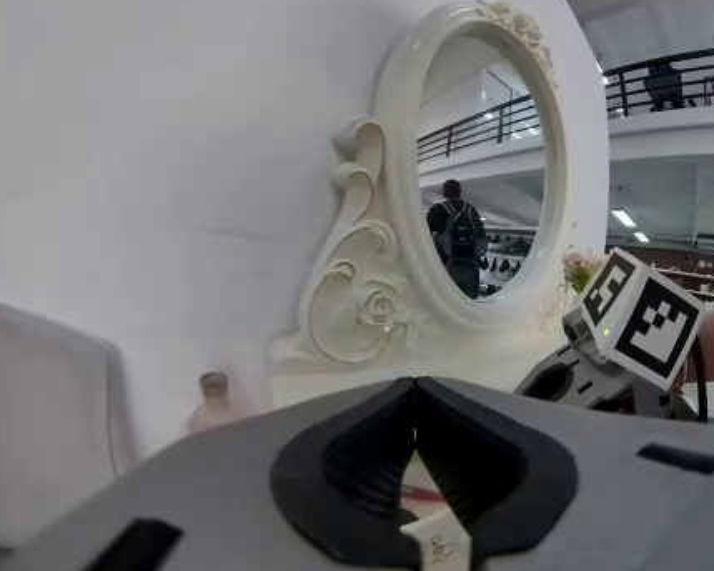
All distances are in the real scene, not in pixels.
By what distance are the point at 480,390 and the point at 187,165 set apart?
0.35 metres

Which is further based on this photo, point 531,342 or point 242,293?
point 531,342

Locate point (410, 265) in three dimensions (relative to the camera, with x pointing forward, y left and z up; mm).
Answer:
(336, -72, 27)

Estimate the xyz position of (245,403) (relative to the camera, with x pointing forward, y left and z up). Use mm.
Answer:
(335, 157, -164)

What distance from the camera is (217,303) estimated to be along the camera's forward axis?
11.94 inches

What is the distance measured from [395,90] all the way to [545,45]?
0.48 metres

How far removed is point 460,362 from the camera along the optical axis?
16.74 inches

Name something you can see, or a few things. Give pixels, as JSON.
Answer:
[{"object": "oval mirror", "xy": [481, 182]}]

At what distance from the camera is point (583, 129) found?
0.48 meters

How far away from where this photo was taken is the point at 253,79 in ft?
0.83

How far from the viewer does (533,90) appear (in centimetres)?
40.9

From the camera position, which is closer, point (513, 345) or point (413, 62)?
point (413, 62)

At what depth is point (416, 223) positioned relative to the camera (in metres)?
0.32

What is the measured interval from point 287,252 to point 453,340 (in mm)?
301

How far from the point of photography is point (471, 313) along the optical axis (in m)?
0.40

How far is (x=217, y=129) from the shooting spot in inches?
10.12

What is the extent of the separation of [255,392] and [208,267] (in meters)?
0.18

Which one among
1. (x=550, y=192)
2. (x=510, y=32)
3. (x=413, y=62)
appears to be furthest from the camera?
(x=550, y=192)
